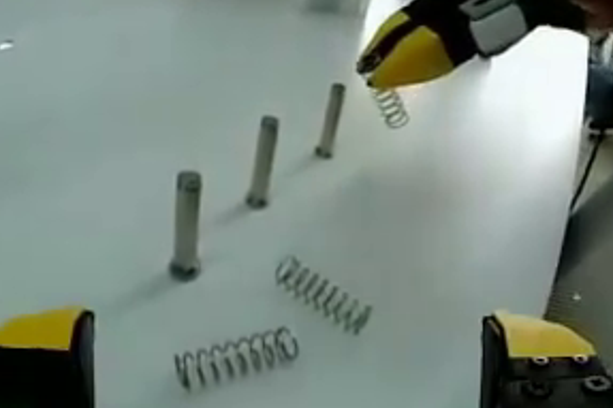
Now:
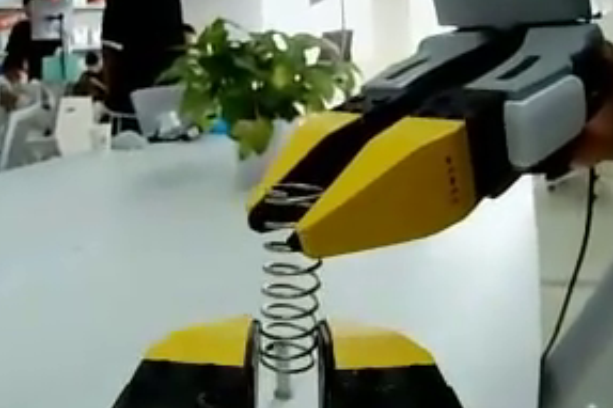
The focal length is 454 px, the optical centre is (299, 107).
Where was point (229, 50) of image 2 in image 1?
out of view
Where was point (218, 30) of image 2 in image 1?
out of view
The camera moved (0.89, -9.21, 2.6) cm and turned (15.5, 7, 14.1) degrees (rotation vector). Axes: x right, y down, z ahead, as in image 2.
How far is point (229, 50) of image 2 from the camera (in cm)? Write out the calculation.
Match in image 1: out of view, so can't triangulate
Depth by eye ≈ 85.9 cm
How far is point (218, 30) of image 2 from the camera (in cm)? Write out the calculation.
Match in image 1: out of view, so can't triangulate
Depth by eye ≈ 92.0 cm
